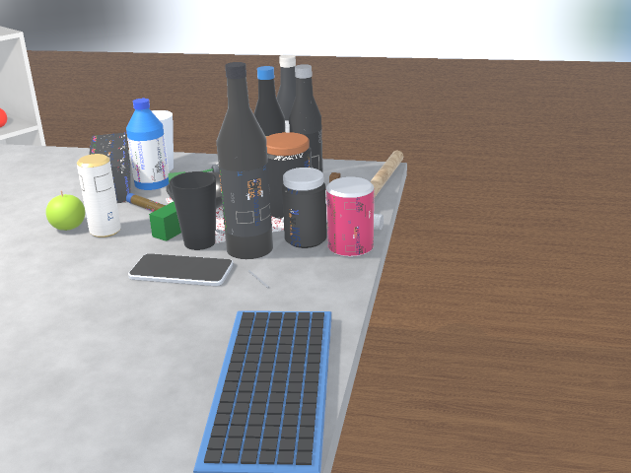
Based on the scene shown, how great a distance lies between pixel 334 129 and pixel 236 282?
3.223m

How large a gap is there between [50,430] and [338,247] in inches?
20.23

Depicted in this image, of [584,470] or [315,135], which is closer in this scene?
[315,135]

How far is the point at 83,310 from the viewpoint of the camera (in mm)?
1077

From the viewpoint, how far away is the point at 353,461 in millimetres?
1954

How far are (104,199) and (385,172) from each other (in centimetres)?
52.0

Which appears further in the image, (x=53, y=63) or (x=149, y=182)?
(x=53, y=63)

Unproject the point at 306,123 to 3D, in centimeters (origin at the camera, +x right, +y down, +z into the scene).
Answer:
(-1.7, -20.3, 136.3)

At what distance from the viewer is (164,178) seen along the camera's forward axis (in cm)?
146.5

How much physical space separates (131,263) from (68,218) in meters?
0.168

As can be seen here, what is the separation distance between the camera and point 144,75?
5.467m

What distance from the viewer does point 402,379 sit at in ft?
7.374

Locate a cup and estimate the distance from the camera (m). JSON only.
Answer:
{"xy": [195, 208], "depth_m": 1.188}

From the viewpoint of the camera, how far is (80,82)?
5351mm

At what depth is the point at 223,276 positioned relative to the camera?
113.7 centimetres

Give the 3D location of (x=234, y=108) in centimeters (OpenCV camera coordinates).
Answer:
(-11.9, -18.7, 111.0)

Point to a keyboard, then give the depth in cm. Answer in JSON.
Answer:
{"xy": [269, 396], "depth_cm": 87.3}

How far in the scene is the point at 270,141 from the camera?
1.291 metres

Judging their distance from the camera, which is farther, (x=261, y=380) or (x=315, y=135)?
(x=315, y=135)
